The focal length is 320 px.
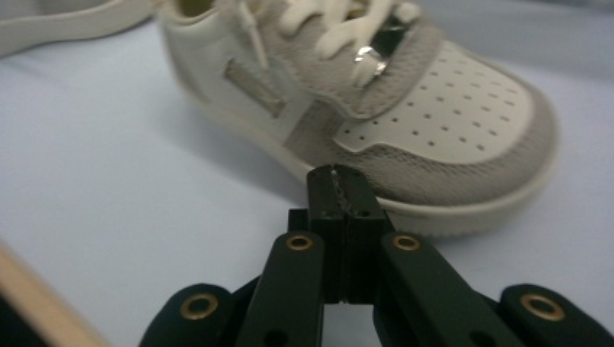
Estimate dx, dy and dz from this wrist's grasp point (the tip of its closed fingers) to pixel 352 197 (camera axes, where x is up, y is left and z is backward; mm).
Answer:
(0, -3, 28)

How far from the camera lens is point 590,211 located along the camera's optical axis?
114 millimetres

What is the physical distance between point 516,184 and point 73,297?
166 millimetres

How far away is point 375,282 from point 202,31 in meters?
0.09

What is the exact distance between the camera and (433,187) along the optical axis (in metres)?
0.10

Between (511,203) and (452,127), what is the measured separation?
39 mm

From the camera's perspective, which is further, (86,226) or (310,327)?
(86,226)

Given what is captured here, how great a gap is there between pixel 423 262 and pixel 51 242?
15.6 cm

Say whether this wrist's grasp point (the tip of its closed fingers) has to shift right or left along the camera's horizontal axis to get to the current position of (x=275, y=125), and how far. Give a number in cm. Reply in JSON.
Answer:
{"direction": "left", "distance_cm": 2.0}

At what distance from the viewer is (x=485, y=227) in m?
0.11

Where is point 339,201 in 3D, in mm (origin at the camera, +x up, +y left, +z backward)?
(-8, -9, -84)

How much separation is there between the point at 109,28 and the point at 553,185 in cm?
27.2

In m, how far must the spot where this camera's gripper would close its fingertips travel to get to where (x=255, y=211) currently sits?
0.04

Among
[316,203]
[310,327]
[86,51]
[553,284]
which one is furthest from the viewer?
[86,51]

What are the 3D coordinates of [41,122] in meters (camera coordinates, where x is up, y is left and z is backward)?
(0.030, 0.155, -0.182)

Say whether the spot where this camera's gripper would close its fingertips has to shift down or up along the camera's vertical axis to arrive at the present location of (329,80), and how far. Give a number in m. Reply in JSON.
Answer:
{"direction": "up", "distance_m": 0.040}

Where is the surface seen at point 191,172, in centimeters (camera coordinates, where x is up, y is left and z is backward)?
(0.0, 5.4, -14.8)

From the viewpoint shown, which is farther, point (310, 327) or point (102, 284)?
point (102, 284)

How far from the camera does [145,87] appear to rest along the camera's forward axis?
7.32 inches

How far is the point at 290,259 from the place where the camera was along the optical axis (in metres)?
0.07

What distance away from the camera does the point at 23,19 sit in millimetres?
205

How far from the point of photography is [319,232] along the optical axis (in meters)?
0.08

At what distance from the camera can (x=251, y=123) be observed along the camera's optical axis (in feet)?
0.39

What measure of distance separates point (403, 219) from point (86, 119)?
0.18m

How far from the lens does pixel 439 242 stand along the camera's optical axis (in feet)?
0.32

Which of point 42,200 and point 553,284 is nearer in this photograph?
point 553,284

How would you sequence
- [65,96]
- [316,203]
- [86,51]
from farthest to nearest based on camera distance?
[86,51], [65,96], [316,203]
